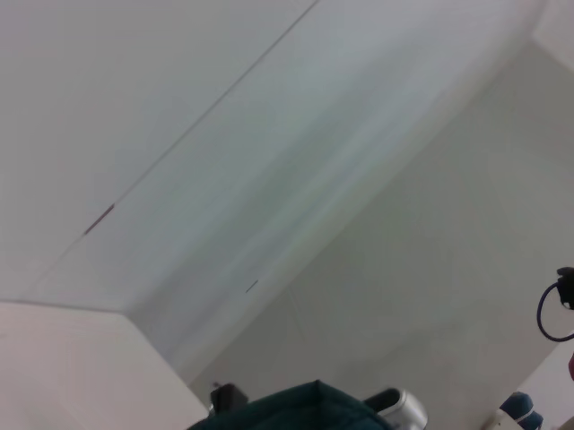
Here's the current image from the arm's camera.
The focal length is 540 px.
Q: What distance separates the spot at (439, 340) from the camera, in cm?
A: About 152.7 cm from the camera.
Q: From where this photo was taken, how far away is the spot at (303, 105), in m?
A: 0.743 m or so.
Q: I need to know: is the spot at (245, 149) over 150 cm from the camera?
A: No
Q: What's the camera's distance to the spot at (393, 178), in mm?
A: Somewhere near 1551 mm.
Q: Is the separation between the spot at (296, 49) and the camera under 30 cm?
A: No
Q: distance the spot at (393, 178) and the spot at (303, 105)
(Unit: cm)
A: Estimated: 85.9 cm.
